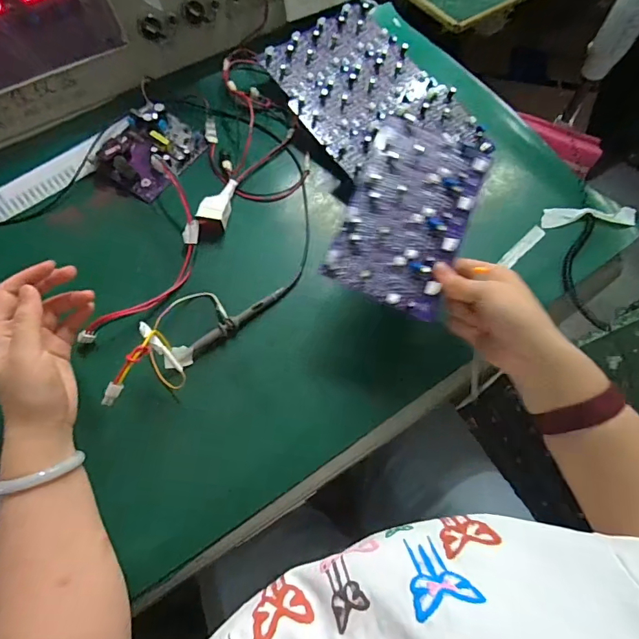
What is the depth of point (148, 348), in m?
0.389
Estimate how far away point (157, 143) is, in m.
0.529
